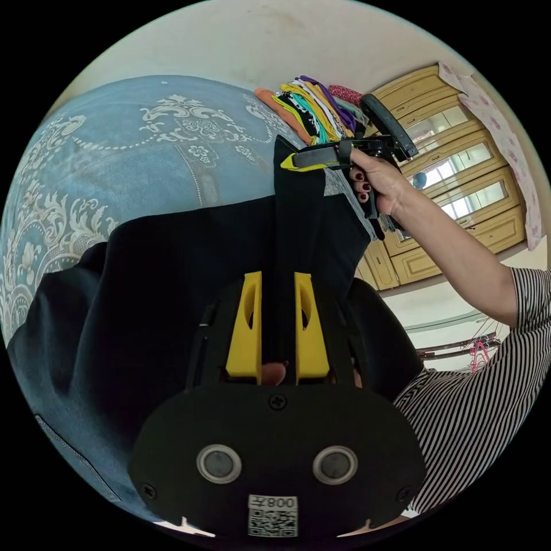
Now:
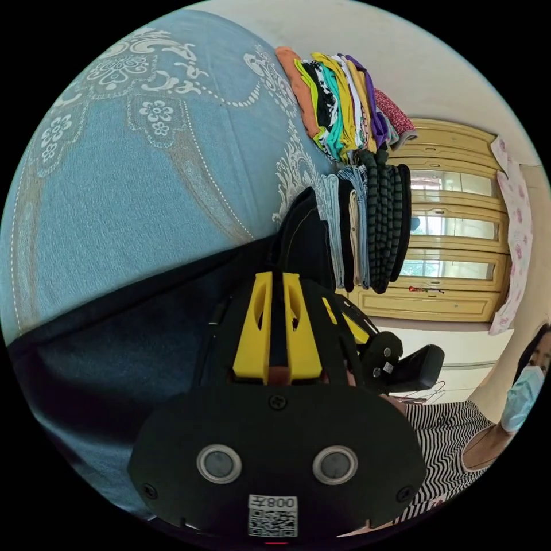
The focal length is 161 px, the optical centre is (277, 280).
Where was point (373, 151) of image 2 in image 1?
[352, 136]
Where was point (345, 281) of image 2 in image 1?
[375, 233]
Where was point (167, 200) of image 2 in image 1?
[268, 183]
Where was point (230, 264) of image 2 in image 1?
[301, 206]
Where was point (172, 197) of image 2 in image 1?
[269, 182]
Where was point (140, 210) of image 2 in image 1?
[261, 185]
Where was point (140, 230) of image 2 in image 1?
[263, 191]
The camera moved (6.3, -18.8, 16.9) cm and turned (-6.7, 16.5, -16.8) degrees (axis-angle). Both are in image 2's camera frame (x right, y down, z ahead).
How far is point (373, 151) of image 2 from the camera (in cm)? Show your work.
In image 1: (352, 136)
Lens distortion: too large to triangulate
Depth ≈ 35.4 cm
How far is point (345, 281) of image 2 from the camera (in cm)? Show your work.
In image 1: (375, 233)
Lens distortion: too large to triangulate
Depth ≈ 56.8 cm
